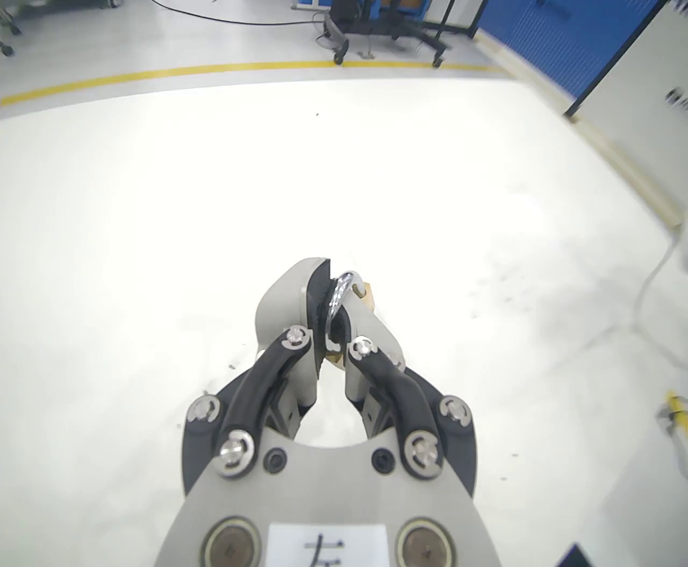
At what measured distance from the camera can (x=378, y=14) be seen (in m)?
2.145

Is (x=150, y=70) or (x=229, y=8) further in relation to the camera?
(x=229, y=8)

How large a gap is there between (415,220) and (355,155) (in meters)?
0.112

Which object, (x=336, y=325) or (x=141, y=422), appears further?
(x=141, y=422)

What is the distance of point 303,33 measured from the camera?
200.9 centimetres

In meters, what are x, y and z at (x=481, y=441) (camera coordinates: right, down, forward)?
(0.122, 0.130, 0.205)

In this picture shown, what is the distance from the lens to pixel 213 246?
0.226 m

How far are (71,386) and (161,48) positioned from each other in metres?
2.394

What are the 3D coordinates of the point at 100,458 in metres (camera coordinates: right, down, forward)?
(-0.149, 0.110, 0.150)

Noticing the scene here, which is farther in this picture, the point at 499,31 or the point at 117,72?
the point at 499,31

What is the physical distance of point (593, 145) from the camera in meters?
2.179

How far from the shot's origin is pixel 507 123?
0.444 meters

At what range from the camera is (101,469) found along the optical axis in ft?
0.487

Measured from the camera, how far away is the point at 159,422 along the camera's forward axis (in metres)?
0.166

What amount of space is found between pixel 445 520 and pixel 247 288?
7.76 inches

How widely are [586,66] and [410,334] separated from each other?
347.0 cm

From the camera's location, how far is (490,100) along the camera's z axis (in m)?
0.466
